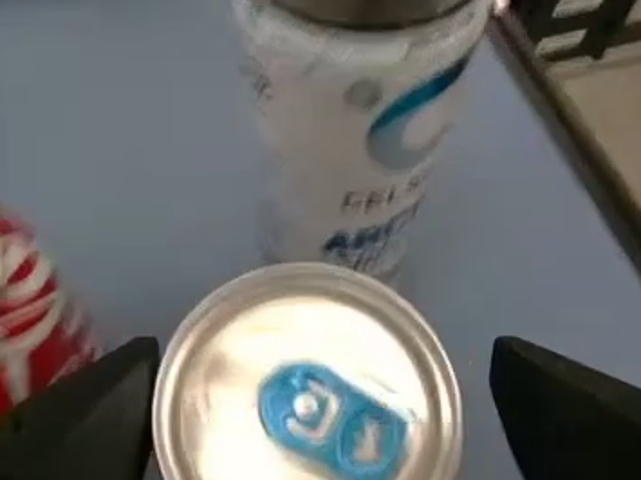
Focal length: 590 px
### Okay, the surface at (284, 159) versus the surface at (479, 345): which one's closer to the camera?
the surface at (284, 159)

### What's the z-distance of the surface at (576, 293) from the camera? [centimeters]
about 26.6 cm

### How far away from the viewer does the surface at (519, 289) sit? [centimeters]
about 26.7 cm

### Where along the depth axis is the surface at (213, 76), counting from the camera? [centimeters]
about 31.7 cm

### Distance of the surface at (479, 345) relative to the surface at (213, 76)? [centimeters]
about 19.4 cm

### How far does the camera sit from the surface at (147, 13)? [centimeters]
about 33.7 cm

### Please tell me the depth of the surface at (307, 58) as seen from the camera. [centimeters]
about 12.6 cm

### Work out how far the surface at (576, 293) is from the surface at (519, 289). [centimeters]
about 2.5 cm

